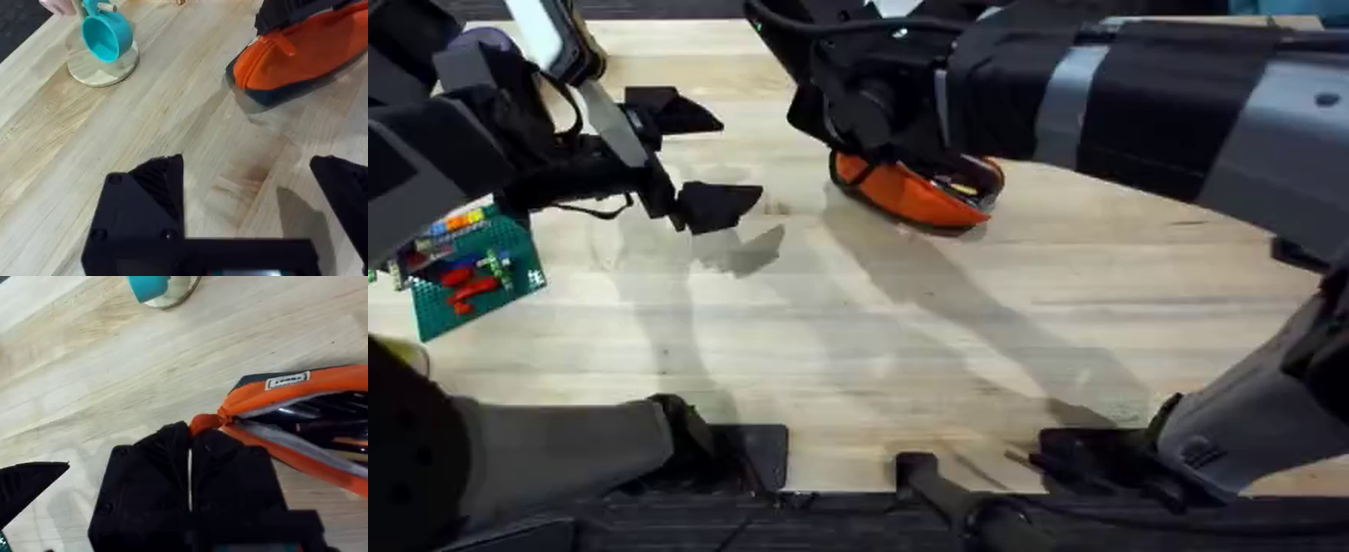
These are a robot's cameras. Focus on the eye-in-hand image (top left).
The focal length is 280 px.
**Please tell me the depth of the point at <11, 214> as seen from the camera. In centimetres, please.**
around 31.3 centimetres

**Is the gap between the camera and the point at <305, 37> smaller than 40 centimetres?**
yes

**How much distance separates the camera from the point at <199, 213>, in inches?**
around 11.7 inches

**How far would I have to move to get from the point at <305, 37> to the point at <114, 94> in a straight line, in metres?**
around 0.238 metres

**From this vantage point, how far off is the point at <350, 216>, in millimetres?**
around 139 millimetres

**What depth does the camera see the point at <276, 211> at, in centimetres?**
around 29.2 centimetres

